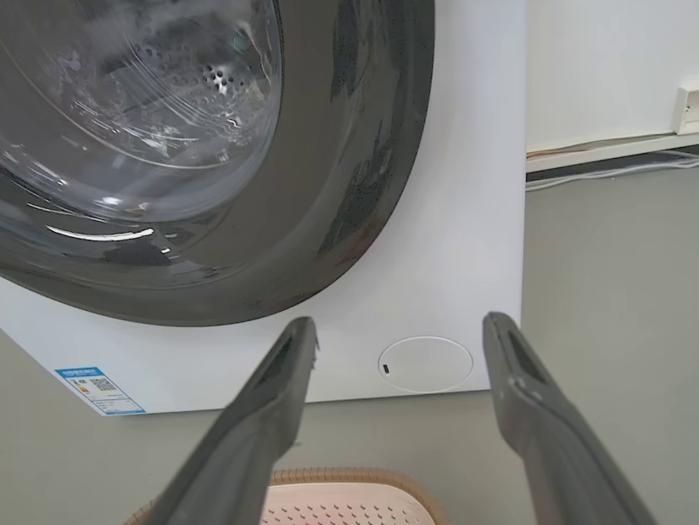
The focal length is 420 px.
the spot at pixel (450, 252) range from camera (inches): 12.7
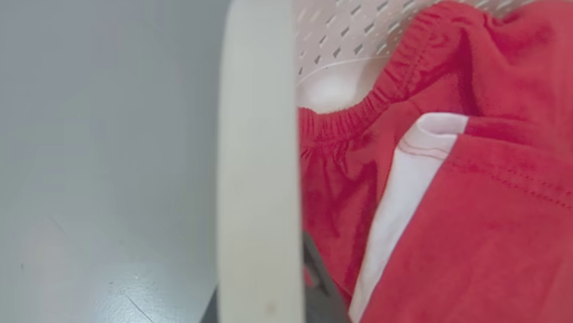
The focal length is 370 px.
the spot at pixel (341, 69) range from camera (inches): 7.7
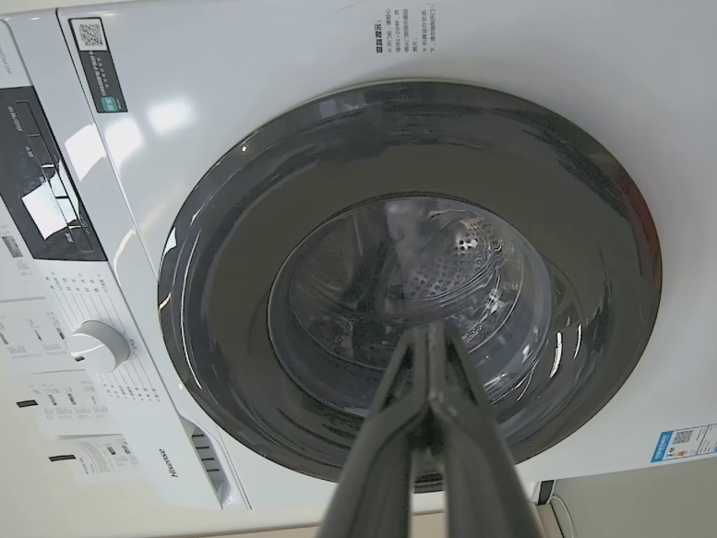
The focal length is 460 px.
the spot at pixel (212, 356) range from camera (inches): 17.2
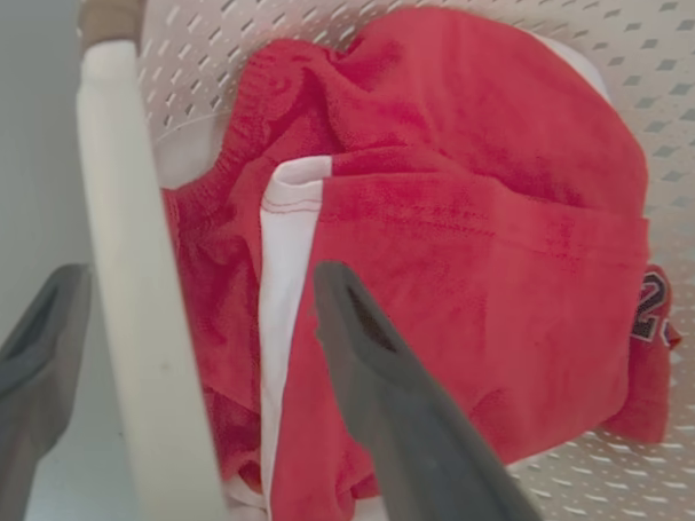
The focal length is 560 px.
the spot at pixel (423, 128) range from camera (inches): 7.5
